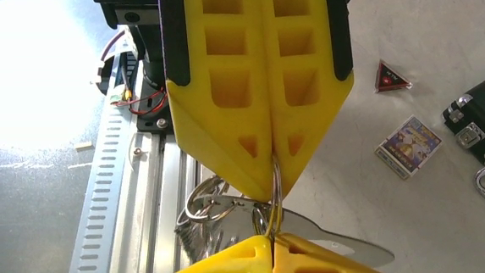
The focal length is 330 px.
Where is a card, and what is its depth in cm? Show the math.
Pixel: (412, 144)
Endpoints: (394, 133), (425, 162)
Span in pixels = √((425 - 394)² + (162 - 133)²) = 42 px
Real span ≈ 5.7 cm
Depth = focal length · real span / span in pixels = 330 · 5.7 / 42 = 44.8 cm
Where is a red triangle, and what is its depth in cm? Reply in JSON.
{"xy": [390, 80], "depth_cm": 54.8}
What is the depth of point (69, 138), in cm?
43.3
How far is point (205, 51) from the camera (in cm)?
8.3
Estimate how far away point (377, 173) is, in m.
0.465
